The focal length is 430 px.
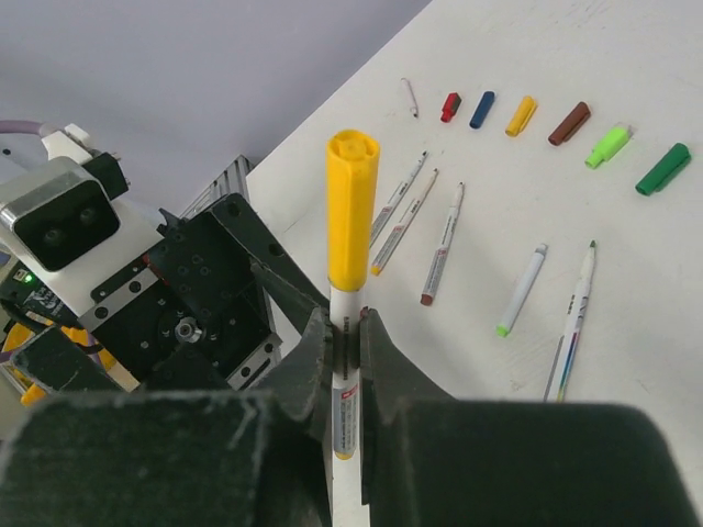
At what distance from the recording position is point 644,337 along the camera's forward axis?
0.274 m

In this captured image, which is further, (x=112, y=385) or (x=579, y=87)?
(x=579, y=87)

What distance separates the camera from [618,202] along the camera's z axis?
32.3cm

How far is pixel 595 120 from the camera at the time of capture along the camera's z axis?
0.368 meters

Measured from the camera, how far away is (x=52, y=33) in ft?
1.966

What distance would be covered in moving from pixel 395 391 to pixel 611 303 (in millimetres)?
276

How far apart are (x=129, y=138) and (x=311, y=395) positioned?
0.788 m

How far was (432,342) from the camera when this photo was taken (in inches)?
14.47

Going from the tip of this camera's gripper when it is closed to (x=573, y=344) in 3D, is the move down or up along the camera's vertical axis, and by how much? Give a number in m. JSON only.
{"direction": "down", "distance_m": 0.036}

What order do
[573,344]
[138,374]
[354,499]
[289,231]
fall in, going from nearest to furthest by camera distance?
[138,374] < [573,344] < [354,499] < [289,231]

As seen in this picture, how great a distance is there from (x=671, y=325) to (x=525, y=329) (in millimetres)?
91

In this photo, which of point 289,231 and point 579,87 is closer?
point 579,87

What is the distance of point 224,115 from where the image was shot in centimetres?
74.6

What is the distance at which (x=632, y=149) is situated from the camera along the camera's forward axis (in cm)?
33.5

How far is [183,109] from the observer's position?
0.719 metres

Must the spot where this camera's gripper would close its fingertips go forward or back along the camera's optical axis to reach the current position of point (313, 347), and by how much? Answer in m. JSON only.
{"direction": "back", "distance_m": 0.045}

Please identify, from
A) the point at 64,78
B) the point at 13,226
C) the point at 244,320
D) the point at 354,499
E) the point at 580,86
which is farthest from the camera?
the point at 64,78

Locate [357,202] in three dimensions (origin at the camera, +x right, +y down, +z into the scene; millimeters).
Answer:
(1, -15, 101)

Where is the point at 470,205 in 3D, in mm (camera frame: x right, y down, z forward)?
(113, -58, 410)

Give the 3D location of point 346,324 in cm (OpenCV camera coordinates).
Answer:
(-0.2, 1.7, 12.9)

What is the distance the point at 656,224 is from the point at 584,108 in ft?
0.428

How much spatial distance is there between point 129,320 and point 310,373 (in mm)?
176

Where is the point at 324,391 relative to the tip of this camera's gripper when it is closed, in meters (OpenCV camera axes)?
(-0.004, 0.005, -0.071)

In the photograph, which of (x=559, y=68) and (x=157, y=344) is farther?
(x=559, y=68)

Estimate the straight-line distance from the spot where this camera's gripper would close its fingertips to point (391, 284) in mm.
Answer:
279

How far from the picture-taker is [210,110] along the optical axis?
0.732 m

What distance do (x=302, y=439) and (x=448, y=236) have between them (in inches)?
14.57
